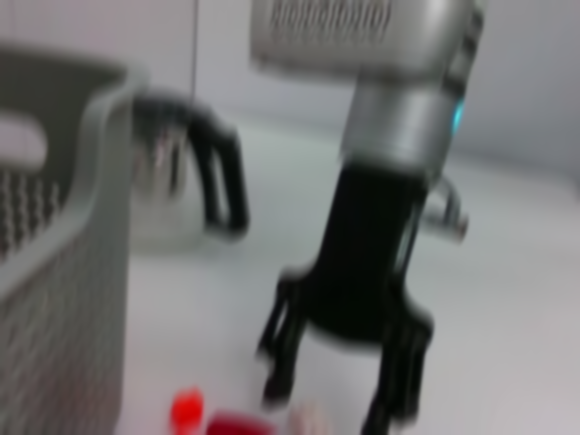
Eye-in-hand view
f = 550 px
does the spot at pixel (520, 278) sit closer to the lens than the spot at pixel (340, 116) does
Yes.
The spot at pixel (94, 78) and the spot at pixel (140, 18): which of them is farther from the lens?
The spot at pixel (140, 18).
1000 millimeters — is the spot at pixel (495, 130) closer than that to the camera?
Yes.
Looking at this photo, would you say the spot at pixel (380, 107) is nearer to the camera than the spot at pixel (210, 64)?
Yes.
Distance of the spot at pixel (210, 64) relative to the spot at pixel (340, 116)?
220 millimeters.
